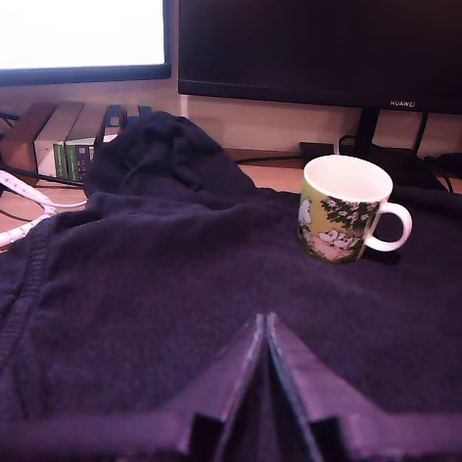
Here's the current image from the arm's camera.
A gripper closing on the coffee cup at pixel column 346, row 209 needs an opening of about four inches.
